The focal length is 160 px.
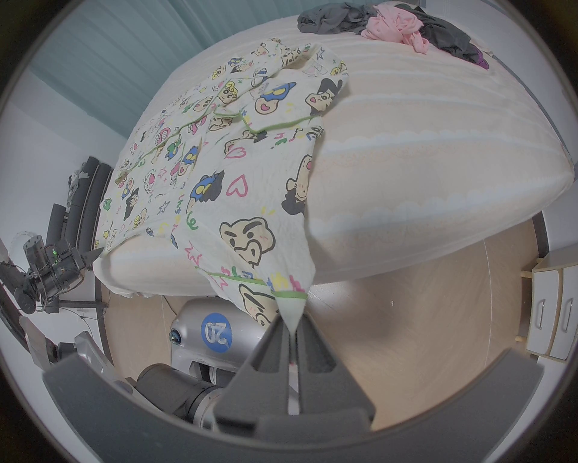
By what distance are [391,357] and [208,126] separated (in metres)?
0.790

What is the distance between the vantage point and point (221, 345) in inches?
11.54

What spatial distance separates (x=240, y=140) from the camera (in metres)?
0.156

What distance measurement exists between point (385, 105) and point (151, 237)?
0.366 meters

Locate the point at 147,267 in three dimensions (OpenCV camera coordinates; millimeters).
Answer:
(-218, 54, 187)

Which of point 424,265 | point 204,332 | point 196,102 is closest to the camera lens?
point 196,102

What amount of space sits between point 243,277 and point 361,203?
111 millimetres

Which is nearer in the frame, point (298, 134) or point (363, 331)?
point (298, 134)

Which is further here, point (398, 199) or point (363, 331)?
point (363, 331)

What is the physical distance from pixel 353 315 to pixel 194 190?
54.7cm

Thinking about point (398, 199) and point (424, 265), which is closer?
point (398, 199)

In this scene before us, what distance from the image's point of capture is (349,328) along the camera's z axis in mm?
451

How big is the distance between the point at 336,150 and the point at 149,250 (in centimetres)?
28.1

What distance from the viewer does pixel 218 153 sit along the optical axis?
162mm

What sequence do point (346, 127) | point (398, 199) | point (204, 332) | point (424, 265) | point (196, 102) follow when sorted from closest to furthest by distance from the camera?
point (398, 199) < point (346, 127) < point (196, 102) < point (204, 332) < point (424, 265)

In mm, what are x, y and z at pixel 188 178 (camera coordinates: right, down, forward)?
(-130, -69, 174)

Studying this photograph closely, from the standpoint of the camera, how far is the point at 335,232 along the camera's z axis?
130 millimetres

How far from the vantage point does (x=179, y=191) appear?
16.9 centimetres

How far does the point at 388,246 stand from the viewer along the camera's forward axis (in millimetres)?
126

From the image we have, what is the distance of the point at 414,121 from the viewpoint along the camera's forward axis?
0.405 feet

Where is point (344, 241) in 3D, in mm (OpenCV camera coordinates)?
(48, 8, 130)

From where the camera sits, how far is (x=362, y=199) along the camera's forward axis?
0.125 meters

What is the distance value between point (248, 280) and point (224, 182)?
0.293 feet
